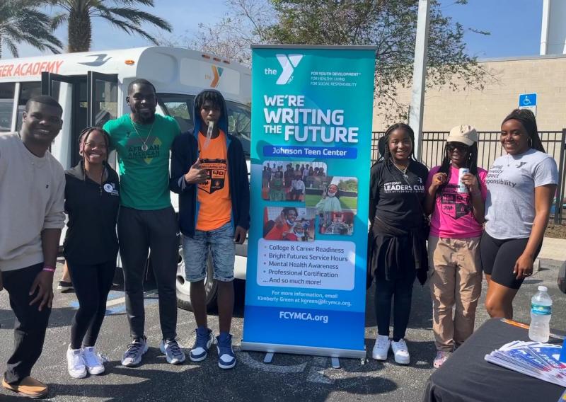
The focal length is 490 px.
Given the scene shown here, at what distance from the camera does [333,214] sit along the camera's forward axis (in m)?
3.94

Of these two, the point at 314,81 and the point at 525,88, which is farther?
the point at 525,88

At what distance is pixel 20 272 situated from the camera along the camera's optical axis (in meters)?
3.09

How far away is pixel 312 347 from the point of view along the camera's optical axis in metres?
3.98

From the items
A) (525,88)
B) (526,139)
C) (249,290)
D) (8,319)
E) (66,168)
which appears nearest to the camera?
(526,139)

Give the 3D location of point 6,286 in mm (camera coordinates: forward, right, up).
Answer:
(3088, -1743, -537)

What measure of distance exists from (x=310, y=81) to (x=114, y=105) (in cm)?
241

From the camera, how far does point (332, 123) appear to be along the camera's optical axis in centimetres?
390

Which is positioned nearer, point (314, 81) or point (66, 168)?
point (314, 81)

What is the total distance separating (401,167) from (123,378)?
264 centimetres

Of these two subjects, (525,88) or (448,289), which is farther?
(525,88)

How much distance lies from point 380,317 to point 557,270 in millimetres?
4518

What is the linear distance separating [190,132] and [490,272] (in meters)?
2.46

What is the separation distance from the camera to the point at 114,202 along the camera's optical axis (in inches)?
140

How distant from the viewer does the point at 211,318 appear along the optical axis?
4.86 metres

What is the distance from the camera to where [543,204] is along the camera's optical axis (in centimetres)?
327

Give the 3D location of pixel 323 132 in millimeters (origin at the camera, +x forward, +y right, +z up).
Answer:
(3906, 324, 544)

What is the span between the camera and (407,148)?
381cm

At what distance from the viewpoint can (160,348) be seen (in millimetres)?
4086

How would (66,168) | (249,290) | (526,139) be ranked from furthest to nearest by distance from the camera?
(66,168)
(249,290)
(526,139)

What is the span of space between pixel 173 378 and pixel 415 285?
3524 millimetres

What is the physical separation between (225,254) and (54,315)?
2.29 m

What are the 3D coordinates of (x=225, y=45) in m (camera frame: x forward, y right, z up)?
(16.38, -1.92, 5.18)
